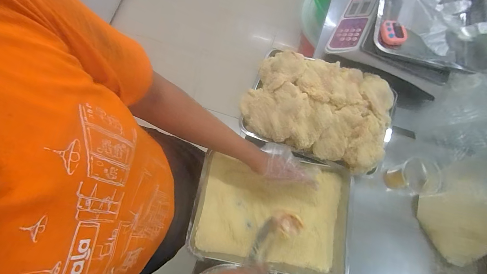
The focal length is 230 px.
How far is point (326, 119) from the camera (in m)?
0.540
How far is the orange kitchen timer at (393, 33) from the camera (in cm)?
60.9
